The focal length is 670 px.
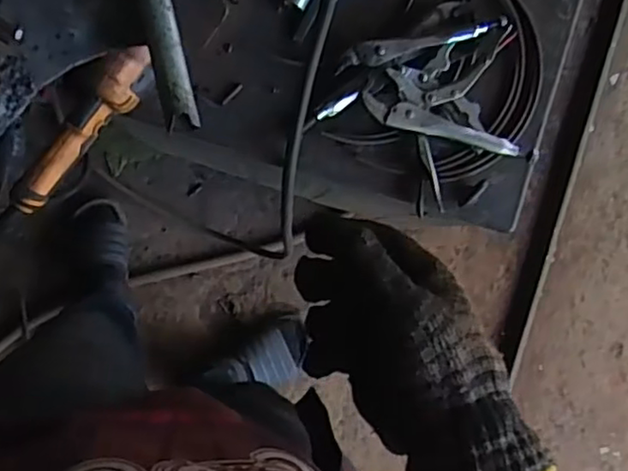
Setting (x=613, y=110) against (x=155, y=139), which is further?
(x=613, y=110)

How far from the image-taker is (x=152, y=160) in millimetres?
1202

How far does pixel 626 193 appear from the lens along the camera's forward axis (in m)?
1.30

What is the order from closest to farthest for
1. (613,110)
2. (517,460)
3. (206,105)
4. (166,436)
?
(166,436) < (517,460) < (206,105) < (613,110)

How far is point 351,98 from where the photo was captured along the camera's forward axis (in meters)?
0.70

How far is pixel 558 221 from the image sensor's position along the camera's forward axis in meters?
1.25

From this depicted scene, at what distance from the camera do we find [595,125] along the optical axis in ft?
4.14

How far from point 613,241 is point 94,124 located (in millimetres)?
1038

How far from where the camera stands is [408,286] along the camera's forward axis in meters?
0.36

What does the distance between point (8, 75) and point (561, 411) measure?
3.936 feet

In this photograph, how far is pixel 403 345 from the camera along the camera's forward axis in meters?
0.36

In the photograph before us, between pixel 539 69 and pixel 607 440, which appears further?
pixel 607 440

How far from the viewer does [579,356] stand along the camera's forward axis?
4.216ft

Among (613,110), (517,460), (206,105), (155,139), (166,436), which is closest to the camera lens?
(166,436)

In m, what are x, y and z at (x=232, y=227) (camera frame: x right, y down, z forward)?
(-0.148, -0.015, 1.215)

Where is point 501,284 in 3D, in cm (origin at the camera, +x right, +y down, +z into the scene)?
(35.0, 9.2, 124.9)

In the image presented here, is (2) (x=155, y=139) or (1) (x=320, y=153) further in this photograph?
(2) (x=155, y=139)

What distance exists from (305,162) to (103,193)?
56.8cm

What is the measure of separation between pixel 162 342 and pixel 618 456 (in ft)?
2.97

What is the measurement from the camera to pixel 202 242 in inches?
47.75

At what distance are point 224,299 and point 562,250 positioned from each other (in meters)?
0.65

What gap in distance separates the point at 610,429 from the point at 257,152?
3.267 feet

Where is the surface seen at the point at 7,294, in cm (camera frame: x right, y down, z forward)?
(-52.4, 10.0, 114.6)
